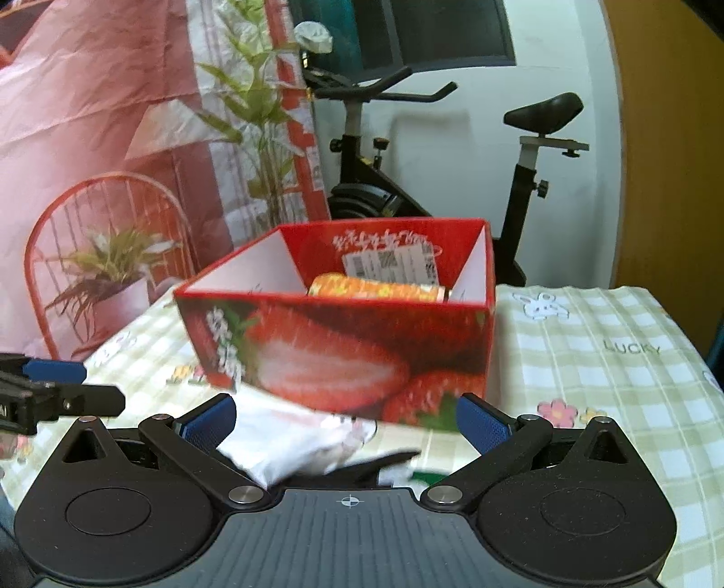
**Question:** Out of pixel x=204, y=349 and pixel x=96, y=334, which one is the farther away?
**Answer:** Pixel x=96, y=334

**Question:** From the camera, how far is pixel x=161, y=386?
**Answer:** Approximately 15.7 inches

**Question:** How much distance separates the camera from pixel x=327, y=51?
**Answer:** Approximately 47.8 inches

